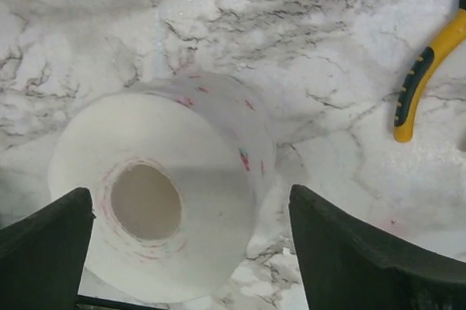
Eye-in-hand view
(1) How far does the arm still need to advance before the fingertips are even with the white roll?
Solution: The white roll is 3.2 cm ahead.
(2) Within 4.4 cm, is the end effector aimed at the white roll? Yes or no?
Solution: Yes.
